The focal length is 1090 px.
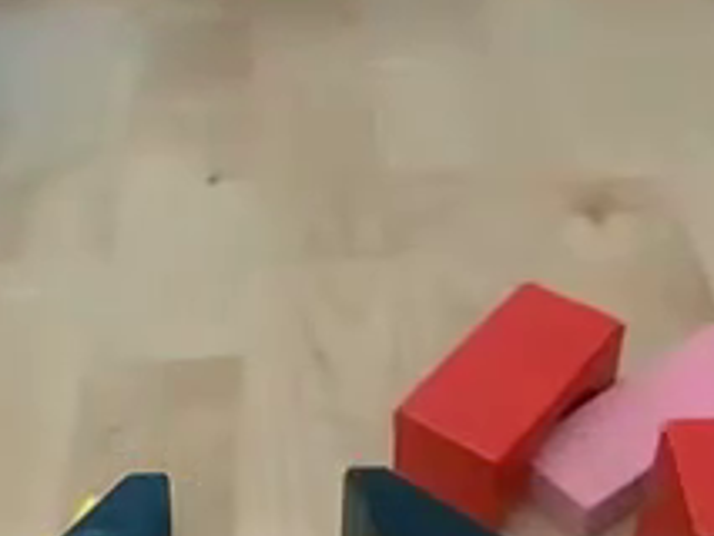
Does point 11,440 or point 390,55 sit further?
point 390,55

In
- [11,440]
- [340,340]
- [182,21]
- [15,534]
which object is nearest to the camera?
[15,534]

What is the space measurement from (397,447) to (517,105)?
7.47 inches

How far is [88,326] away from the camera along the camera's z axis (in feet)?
1.115

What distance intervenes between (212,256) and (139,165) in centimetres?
6.4

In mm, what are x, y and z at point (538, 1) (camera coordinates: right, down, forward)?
(73, -112, 491)

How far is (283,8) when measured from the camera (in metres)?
0.497

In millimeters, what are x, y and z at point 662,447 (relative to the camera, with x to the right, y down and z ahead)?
(59, 36, 228)

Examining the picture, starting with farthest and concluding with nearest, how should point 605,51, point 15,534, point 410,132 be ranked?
point 605,51
point 410,132
point 15,534

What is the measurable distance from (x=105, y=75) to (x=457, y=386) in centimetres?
25.0

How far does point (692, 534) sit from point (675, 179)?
0.669ft

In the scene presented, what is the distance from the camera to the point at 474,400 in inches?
10.82

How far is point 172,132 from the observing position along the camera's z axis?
0.423m

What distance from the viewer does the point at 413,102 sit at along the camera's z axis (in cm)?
43.4

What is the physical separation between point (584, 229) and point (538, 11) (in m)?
0.147

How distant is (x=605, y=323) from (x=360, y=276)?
0.088 meters

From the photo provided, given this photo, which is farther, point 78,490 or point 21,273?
point 21,273

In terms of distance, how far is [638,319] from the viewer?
33.8cm

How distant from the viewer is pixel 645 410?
11.55 inches

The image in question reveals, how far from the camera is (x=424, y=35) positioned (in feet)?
1.559

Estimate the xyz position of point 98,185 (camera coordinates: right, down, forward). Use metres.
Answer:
(-0.096, -0.031, 0.399)

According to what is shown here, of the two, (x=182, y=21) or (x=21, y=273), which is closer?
(x=21, y=273)

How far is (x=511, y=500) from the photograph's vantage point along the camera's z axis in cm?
27.9
